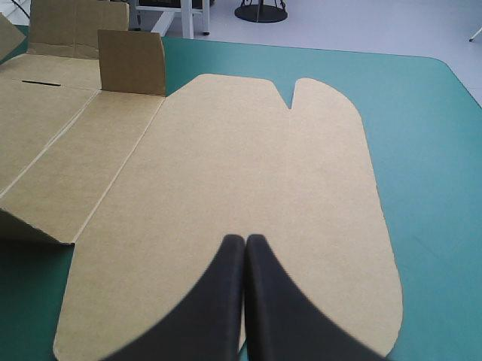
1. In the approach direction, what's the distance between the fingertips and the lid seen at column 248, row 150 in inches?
12.7 inches
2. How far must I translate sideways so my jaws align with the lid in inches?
right: 0.3 inches
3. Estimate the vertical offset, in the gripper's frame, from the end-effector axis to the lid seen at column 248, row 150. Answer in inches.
down: 2.8 inches
